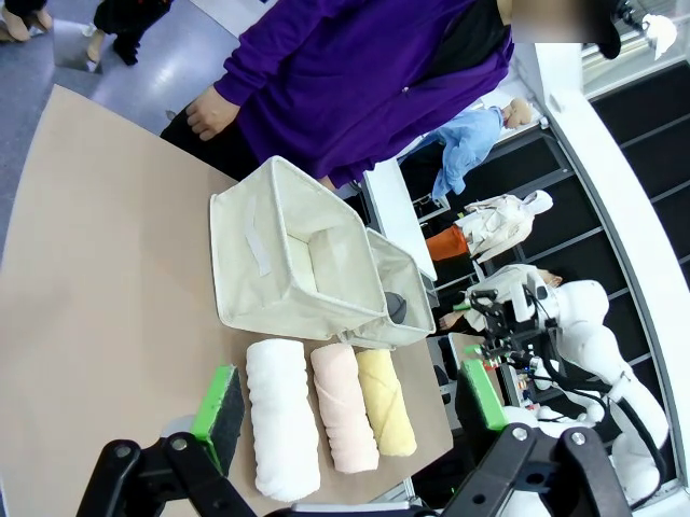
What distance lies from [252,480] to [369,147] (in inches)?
24.68

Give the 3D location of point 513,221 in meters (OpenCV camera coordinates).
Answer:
(1.357, -0.350, 2.909)

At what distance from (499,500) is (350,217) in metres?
0.699

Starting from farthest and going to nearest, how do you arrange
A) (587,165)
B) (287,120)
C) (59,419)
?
(587,165) → (287,120) → (59,419)

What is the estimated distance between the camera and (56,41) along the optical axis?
1.236 meters

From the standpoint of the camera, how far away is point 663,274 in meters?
3.062

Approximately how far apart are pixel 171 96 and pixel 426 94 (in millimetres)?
1819

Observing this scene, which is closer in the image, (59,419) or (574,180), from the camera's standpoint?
(59,419)

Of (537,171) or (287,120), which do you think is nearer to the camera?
(287,120)

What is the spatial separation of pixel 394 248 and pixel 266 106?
46.0 cm

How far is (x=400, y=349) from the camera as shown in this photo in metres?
1.020

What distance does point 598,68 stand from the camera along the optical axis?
388.3 centimetres

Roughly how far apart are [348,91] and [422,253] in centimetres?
124.3

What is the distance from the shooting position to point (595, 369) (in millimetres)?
646

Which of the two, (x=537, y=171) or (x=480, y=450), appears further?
(x=537, y=171)

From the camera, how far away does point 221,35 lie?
8.791 ft

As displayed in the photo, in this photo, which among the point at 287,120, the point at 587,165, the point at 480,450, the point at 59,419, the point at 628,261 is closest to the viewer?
the point at 480,450

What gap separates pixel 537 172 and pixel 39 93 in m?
4.890

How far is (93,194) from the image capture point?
393 millimetres

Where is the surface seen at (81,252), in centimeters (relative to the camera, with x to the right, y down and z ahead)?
(-28.5, -1.4, 35.6)

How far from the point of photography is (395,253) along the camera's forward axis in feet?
3.231

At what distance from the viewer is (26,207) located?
0.306 meters

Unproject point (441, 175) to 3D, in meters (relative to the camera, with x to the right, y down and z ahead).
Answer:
(0.565, -0.523, 2.177)
